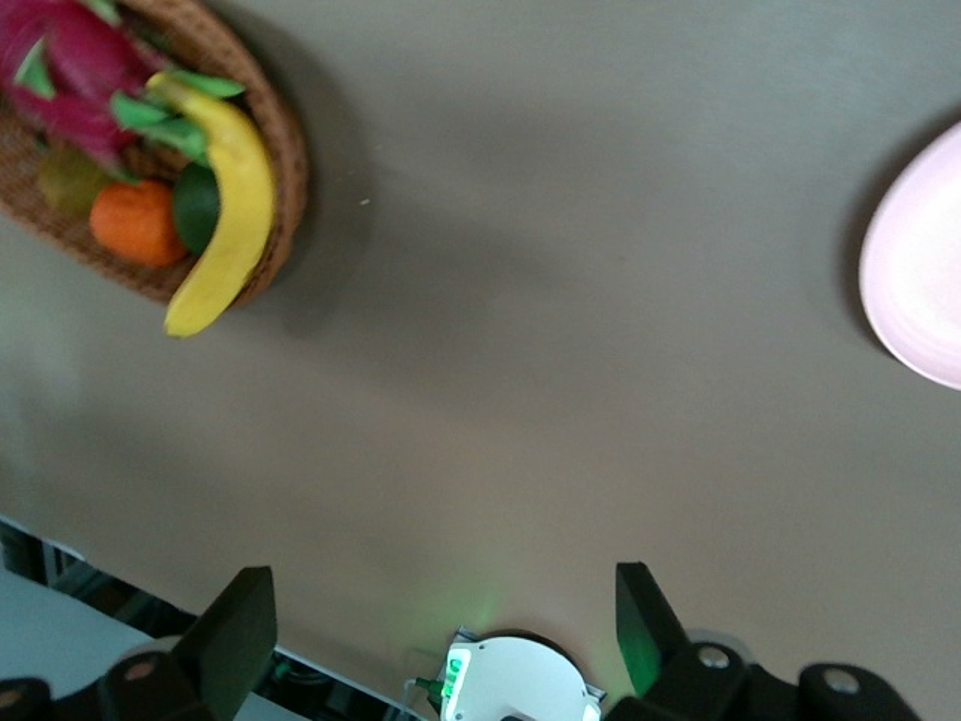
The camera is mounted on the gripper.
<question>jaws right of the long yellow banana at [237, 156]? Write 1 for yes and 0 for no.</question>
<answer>1</answer>
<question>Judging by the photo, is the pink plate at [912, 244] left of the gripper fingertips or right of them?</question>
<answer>Right.</answer>
